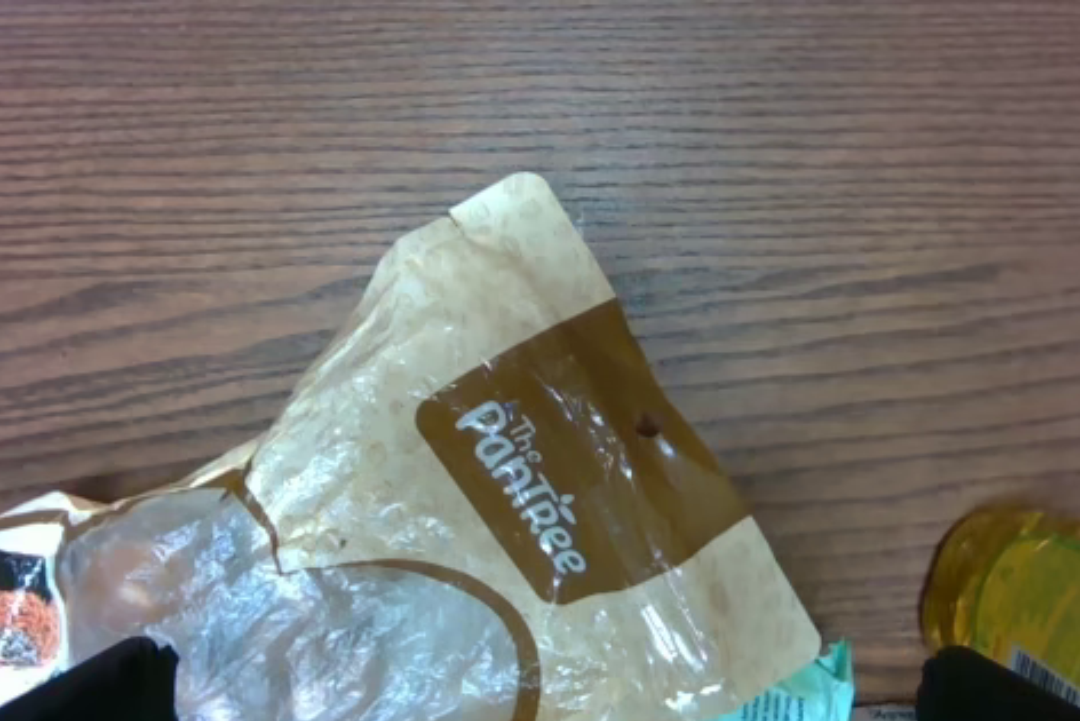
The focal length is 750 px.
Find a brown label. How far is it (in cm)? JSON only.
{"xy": [568, 449], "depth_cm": 19.2}
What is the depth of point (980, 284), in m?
0.228
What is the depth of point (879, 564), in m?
0.239
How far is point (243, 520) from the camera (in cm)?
19.3
